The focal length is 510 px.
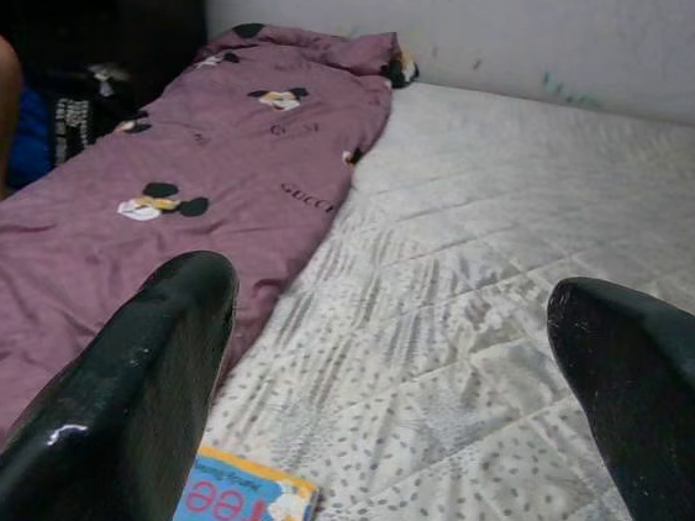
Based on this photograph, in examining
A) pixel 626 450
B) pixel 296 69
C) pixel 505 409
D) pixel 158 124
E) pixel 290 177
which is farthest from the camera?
pixel 296 69

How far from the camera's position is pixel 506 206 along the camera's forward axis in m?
0.86

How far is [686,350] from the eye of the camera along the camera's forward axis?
6.5cm

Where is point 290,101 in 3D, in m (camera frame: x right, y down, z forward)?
(-0.124, -0.345, 1.091)

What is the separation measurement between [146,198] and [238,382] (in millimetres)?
386

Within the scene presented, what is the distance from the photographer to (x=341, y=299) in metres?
0.66

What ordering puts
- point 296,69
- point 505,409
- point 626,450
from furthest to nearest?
point 296,69 > point 505,409 > point 626,450

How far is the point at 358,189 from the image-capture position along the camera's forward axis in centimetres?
88.1

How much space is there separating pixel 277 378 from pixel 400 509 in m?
0.19

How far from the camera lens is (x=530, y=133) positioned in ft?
3.69

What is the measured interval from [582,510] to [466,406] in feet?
0.46

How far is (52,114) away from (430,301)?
115.6cm

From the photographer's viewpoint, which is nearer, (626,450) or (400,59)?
(626,450)

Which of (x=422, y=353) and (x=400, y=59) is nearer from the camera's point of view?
(x=422, y=353)

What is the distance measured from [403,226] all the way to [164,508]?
73.7 cm

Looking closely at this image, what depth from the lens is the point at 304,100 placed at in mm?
1102

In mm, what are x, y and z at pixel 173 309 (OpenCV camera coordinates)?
(-26, 7, 75)

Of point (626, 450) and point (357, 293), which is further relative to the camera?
point (357, 293)

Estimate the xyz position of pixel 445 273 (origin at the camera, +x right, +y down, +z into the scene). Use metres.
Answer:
(0.138, 0.018, 0.707)

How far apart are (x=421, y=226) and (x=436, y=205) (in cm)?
7.5

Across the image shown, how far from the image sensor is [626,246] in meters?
0.79

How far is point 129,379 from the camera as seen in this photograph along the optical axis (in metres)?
0.06

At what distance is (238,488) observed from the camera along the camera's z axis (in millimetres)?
441
